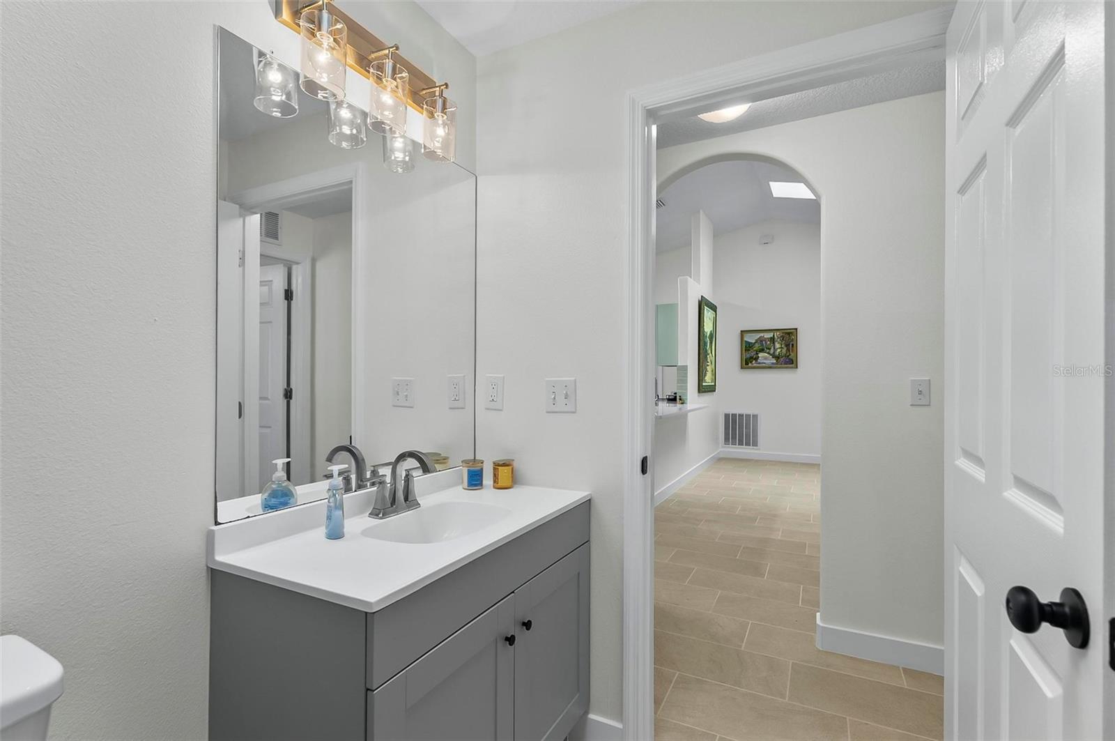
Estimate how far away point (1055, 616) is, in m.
0.58
